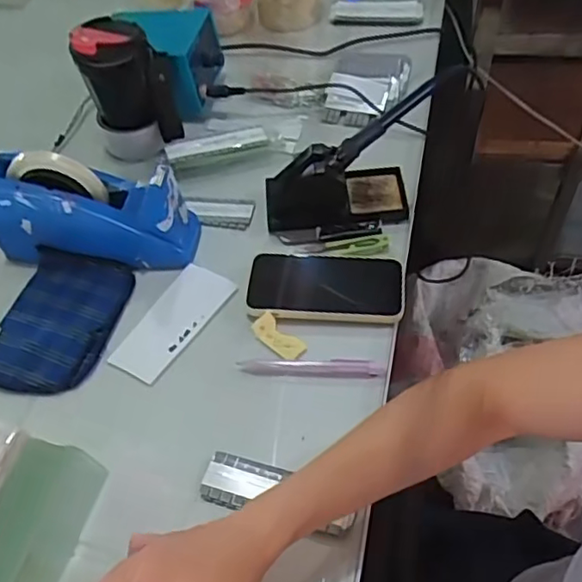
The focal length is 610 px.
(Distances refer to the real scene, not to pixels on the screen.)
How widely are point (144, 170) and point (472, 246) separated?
1.032m

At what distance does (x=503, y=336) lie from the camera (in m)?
1.038

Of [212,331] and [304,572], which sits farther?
[212,331]

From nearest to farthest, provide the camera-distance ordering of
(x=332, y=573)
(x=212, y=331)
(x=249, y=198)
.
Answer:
1. (x=332, y=573)
2. (x=212, y=331)
3. (x=249, y=198)

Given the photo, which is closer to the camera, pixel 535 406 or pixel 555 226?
pixel 535 406

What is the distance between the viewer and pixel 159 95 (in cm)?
76.4

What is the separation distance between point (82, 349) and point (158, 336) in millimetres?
77

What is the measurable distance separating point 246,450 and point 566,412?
273mm

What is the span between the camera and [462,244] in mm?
1585

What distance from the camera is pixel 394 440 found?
424 millimetres

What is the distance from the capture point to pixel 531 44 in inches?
47.93

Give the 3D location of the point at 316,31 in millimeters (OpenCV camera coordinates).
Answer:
(40, -391, 981)

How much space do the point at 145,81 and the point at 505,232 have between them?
1082mm

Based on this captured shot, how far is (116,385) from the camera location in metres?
0.596

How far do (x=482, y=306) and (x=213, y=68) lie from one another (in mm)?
590

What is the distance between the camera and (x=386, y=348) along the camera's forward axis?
604mm

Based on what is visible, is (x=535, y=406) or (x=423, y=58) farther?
(x=423, y=58)

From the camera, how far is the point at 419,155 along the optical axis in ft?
2.714

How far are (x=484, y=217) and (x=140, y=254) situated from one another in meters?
1.049

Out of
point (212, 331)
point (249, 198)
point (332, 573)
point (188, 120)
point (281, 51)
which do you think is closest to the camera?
point (332, 573)

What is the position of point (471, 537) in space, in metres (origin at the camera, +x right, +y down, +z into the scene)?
(0.254, 0.347, 0.821)

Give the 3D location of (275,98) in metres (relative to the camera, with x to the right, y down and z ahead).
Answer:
(-0.019, -0.255, 0.858)

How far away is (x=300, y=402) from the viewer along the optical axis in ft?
1.876
